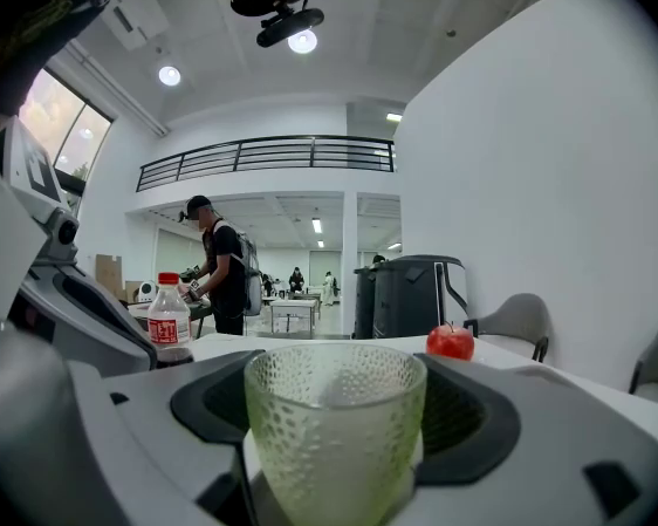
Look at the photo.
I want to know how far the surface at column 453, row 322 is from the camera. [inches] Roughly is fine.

41 in

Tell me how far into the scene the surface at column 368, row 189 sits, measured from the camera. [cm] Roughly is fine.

282 cm

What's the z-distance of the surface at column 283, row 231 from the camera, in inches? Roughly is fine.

217 in

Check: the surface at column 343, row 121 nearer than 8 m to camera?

yep

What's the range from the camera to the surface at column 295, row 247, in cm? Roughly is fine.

593 cm

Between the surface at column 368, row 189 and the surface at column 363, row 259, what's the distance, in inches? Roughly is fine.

145 in

